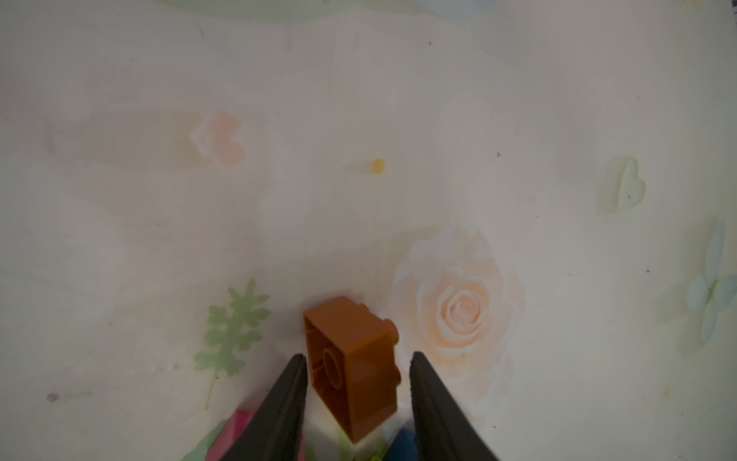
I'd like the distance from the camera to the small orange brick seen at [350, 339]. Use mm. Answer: 84 mm
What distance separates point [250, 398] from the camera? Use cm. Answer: 10.7 cm
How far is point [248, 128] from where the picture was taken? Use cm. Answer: 9.6 cm
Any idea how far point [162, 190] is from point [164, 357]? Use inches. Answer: 2.2 in
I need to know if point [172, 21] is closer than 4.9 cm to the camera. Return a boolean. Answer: false
